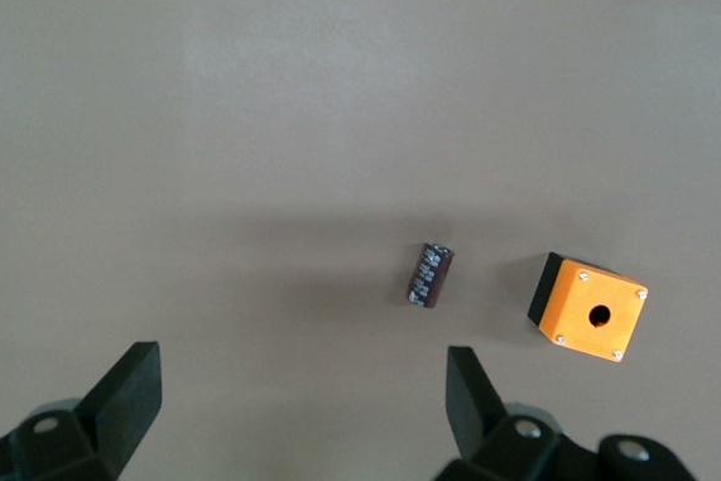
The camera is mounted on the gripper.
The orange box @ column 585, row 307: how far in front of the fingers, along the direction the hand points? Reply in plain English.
Along the gripper's pointing direction, the orange box lies ahead of the fingertips by 28.2 centimeters.

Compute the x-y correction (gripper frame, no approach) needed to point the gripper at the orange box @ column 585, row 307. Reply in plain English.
Aligning the claw with the orange box @ column 585, row 307 in the end effector's frame takes 24.4 centimeters to the right and 9.4 centimeters down.

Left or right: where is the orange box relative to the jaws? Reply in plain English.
With the gripper as reference, the orange box sits to the right.

